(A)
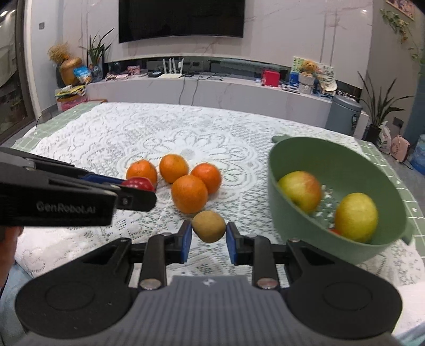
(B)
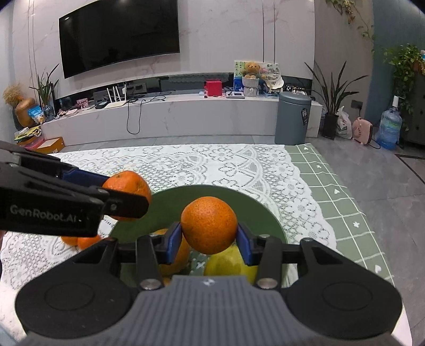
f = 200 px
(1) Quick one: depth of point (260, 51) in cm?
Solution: 143.6 cm
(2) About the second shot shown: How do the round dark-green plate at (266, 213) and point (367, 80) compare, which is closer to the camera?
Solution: the round dark-green plate at (266, 213)
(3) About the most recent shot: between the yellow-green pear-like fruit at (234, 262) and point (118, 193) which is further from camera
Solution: the yellow-green pear-like fruit at (234, 262)
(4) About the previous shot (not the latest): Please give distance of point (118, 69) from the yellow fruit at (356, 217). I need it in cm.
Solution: 245.0 cm
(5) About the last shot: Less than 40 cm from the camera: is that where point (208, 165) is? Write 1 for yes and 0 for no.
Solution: 0
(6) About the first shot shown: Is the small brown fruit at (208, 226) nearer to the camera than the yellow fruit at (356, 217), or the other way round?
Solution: the small brown fruit
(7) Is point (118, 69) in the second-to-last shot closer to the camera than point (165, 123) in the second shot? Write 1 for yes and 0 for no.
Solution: 0
